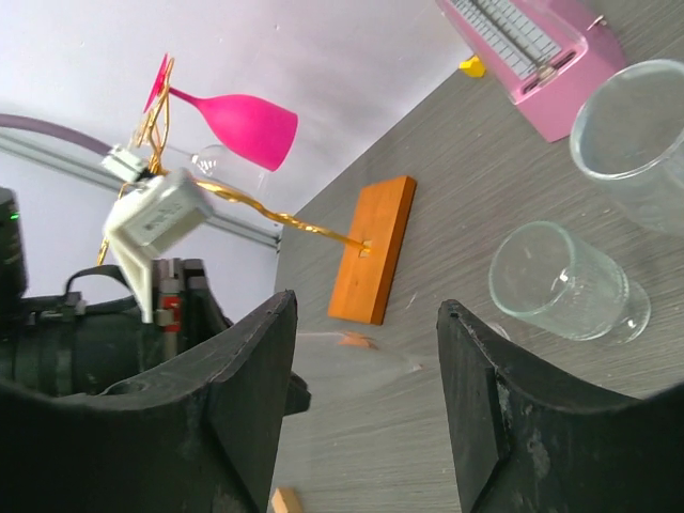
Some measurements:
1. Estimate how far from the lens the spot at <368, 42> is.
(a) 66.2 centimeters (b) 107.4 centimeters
a
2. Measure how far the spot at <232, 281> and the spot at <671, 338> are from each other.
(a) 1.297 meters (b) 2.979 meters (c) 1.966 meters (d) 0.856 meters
d
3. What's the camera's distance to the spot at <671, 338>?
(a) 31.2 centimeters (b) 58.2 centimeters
a
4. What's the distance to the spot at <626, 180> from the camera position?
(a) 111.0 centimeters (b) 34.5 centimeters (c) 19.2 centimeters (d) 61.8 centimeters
c
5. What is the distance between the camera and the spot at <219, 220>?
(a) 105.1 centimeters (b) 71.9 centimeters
a
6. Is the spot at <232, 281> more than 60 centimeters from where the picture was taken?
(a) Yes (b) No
a
